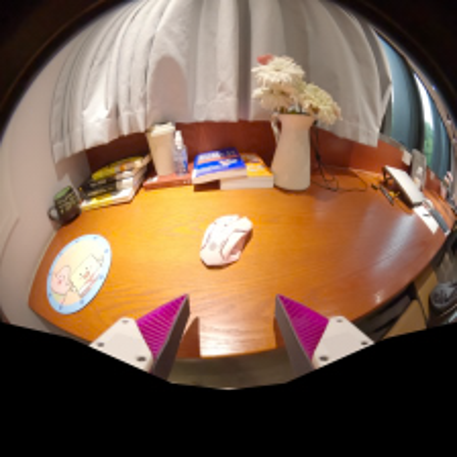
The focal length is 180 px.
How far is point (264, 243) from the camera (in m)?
0.323
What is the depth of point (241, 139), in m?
0.589
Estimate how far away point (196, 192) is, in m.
0.476
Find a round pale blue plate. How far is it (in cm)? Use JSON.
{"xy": [94, 254], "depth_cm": 29.7}
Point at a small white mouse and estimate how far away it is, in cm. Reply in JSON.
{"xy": [225, 239], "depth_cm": 28.1}
